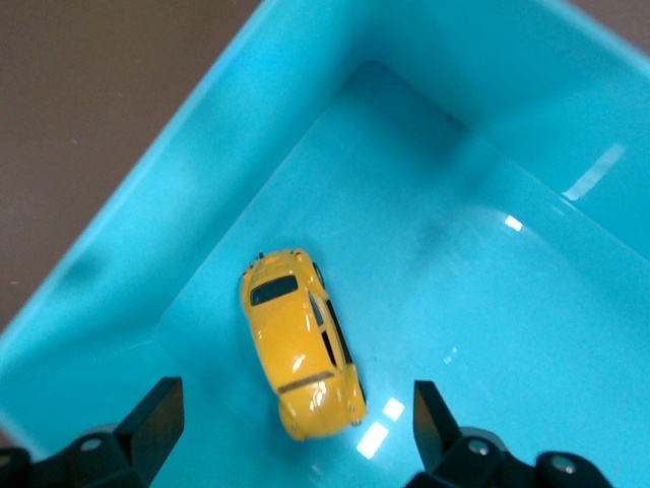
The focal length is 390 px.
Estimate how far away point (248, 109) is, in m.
0.173
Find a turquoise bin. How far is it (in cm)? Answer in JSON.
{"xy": [450, 151], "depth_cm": 23.2}
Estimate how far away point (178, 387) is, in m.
0.145
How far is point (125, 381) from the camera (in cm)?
19.8
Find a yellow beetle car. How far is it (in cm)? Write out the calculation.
Position in the image: (310, 370)
Endpoints: (269, 254), (332, 434)
Apparent size = √((332 − 269)² + (434 − 254)²) = 191 px
Actual size ≈ 10.2 cm
Distance from the camera = focal length × actual size ÷ apparent size = 390 × 10.2 ÷ 191 = 20.8 cm
